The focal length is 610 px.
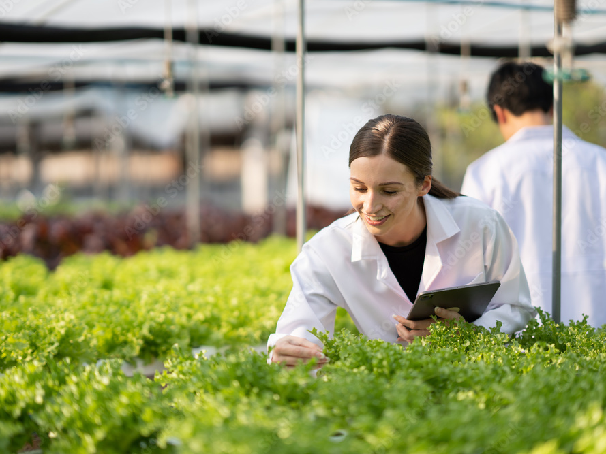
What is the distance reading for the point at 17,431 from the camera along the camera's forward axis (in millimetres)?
1711

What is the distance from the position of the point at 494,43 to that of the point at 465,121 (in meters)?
9.11

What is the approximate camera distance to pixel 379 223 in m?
2.13

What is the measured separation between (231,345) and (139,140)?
16.7 metres

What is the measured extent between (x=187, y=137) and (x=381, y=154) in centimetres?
1719

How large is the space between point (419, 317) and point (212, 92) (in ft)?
47.4

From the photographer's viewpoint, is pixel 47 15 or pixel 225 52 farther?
pixel 225 52

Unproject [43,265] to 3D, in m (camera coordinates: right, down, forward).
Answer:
(-2.24, 0.33, 5.34)

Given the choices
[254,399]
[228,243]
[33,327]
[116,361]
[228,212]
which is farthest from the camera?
[228,212]

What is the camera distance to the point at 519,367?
5.97 ft

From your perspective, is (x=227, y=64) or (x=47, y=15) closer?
(x=47, y=15)

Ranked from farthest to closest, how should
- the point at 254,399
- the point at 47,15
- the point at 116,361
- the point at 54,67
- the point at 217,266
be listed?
the point at 54,67, the point at 47,15, the point at 217,266, the point at 116,361, the point at 254,399

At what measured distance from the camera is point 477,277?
2323 mm

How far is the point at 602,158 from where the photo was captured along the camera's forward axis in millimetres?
3070

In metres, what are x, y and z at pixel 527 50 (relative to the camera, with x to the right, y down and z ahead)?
(2.39, -1.88, 6.49)

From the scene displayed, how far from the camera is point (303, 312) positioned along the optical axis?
221 centimetres

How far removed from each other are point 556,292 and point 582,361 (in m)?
0.65

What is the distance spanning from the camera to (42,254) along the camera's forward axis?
6.53 meters

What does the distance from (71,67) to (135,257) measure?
5851 millimetres

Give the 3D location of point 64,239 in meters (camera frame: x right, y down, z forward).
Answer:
(-2.59, 0.14, 6.68)

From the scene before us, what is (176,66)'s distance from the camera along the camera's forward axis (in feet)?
35.8

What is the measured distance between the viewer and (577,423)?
134 cm
